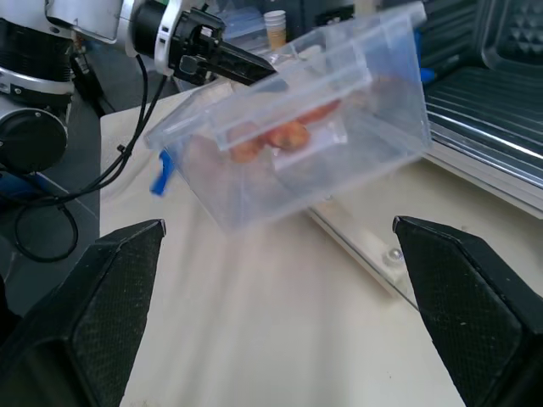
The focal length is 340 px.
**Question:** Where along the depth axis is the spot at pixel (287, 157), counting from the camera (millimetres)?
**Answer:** Approximately 247 millimetres.

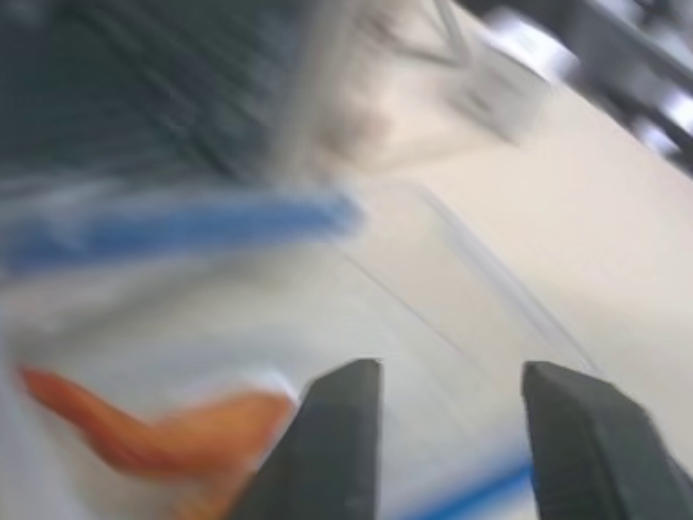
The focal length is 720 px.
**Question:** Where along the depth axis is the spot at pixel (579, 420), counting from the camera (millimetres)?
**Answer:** Approximately 73 millimetres.

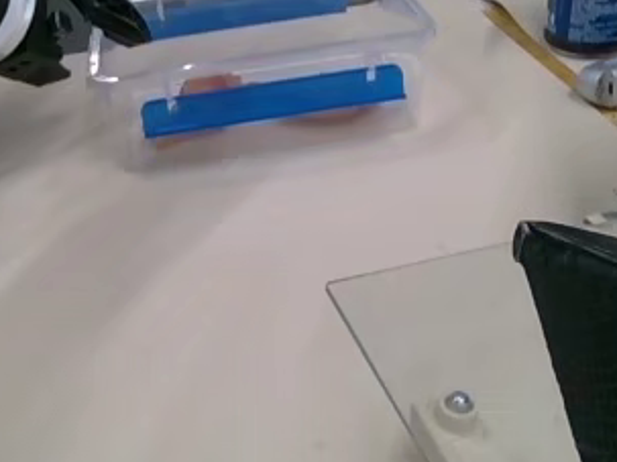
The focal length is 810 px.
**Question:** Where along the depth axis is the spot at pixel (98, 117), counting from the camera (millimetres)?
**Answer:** Approximately 536 millimetres.

